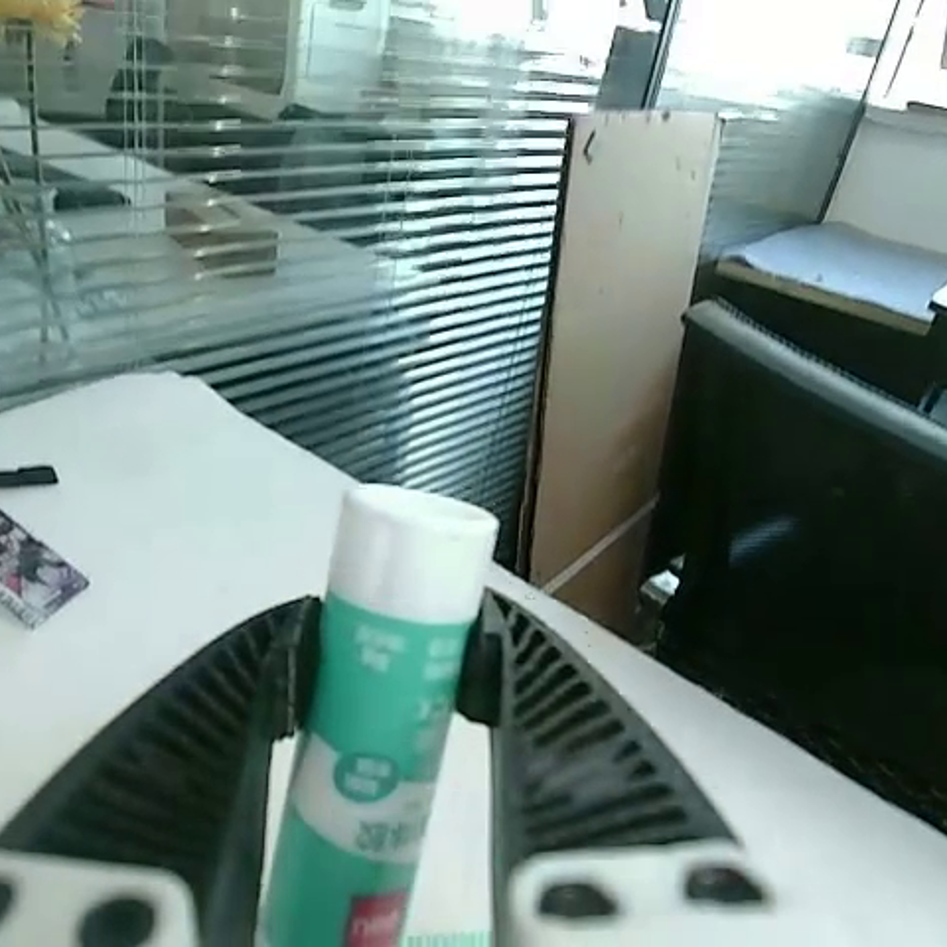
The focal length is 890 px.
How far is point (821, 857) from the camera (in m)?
0.458
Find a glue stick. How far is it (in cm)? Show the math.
Pixel: (413, 551)
Edges: (311, 712), (444, 741)
Apparent span = sqrt((444 - 311)^2 + (741 - 712)^2) = 136 px
Physical span: about 2.0 cm
Distance from the camera = focal length * physical span / apparent span = 890 * 2.0 / 136 = 13.1 cm
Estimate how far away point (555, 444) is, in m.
1.179
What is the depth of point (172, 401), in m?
0.775
